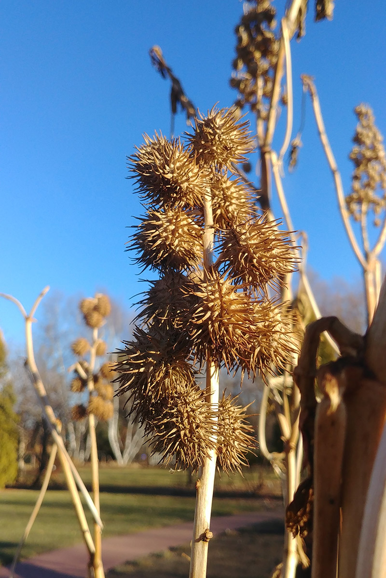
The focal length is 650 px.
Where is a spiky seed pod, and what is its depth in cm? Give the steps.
Pixel: (220, 318)
Opposite edges: (217, 358), (223, 275)
Span in the image = sqrt((223 - 217)^2 + (358 - 275)^2) = 83 px
Physical span: about 2.6 cm
Distance = focal length * physical span / span in the image = 650 * 2.6 / 83 = 20.4 cm
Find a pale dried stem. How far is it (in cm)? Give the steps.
Pixel: (333, 168)
Opposite edges: (305, 74), (364, 269)
Span in the image = sqrt((364 - 305)^2 + (269 - 74)^2) = 204 px
Physical span: about 16.1 cm
Distance = focal length * physical span / span in the image = 650 * 16.1 / 204 = 51.3 cm
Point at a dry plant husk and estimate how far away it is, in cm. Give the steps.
Pixel: (153, 369)
Opposite edges: (132, 413), (170, 329)
Span in the image = sqrt((170 - 132)^2 + (413 - 329)^2) = 92 px
Physical span: about 3.1 cm
Distance = focal length * physical span / span in the image = 650 * 3.1 / 92 = 21.9 cm
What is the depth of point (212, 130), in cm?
23.9
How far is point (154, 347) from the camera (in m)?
0.220
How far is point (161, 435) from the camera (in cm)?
21.8
